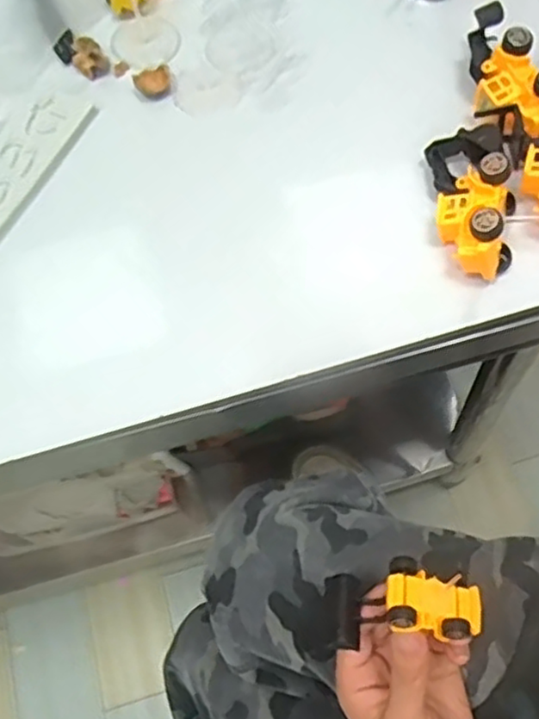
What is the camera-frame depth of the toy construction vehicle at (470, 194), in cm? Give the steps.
Opposite edges: (463, 129), (487, 281)
Physical size parallel to the image plane ≈ 7.6 cm
Size in the image = sqrt((487 - 463)^2 + (281 - 129)^2) = 154 px
Focal length ≈ 670 px
Depth = focal length * physical size / size in the image = 670 * 7.6 / 154 = 33.1 cm
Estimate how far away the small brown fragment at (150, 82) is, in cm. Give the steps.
Opposite edges: (135, 87), (172, 76)
Physical size parallel to the image plane ≈ 2.2 cm
Size in the image = sqrt((172 - 135)^2 + (87 - 76)^2) = 39 px
Depth = focal length * physical size / size in the image = 670 * 2.2 / 39 = 37.8 cm
